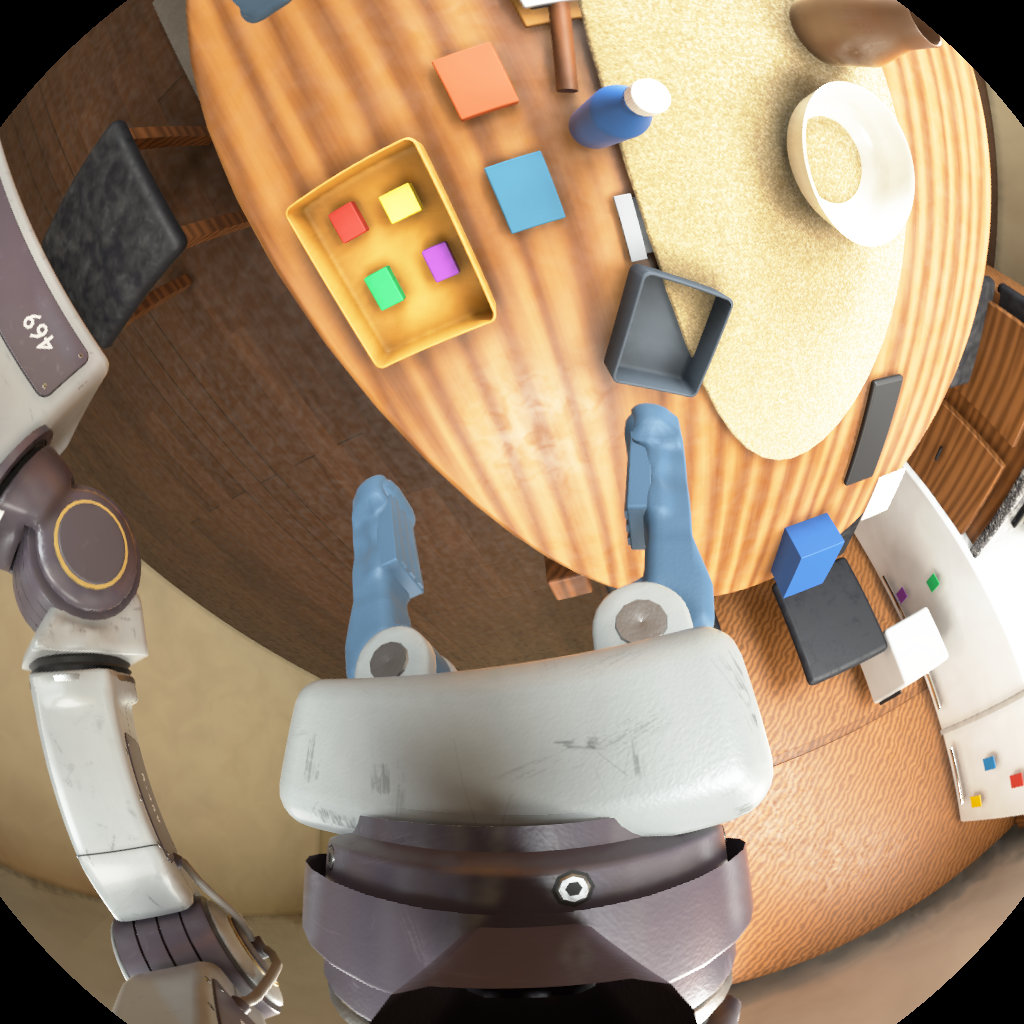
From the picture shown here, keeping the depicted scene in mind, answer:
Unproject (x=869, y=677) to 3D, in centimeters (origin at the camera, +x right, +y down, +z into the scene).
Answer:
(181.9, 84.2, 123.0)

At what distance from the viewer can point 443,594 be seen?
230.5 cm

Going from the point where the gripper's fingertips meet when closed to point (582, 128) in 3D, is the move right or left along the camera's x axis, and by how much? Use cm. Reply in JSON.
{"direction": "right", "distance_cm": 6.2}

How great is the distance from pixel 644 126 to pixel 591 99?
0.047 meters

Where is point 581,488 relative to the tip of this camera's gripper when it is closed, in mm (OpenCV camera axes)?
(113, -23, 497)

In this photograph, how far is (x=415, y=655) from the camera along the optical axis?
2.82 inches

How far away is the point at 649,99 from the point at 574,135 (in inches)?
6.15

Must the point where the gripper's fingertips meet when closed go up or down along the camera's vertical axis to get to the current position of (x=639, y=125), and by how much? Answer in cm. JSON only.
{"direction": "up", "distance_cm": 27.4}

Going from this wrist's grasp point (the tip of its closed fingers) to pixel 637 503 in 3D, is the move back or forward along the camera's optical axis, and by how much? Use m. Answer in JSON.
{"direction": "back", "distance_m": 0.038}

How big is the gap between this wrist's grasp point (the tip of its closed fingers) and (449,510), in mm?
1671

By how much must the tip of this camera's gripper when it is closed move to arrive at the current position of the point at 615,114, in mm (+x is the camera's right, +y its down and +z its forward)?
(76, -273, 43)

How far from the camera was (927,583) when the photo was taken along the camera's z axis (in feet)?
3.664

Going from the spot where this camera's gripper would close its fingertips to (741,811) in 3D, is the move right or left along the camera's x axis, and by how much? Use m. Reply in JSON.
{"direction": "right", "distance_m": 0.026}

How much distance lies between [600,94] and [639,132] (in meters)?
0.044

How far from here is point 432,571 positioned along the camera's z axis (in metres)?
2.121

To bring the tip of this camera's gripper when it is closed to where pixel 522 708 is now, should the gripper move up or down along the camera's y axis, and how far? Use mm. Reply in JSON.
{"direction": "down", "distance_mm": 40}

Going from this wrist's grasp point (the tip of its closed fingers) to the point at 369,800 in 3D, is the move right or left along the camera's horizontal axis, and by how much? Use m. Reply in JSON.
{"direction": "left", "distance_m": 0.019}

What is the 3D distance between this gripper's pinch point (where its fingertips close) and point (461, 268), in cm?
35.2

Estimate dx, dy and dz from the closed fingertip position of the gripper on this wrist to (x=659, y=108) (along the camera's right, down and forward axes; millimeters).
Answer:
(95, -244, 14)

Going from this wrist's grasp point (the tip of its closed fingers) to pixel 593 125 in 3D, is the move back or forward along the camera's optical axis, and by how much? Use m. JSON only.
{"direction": "forward", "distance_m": 0.070}
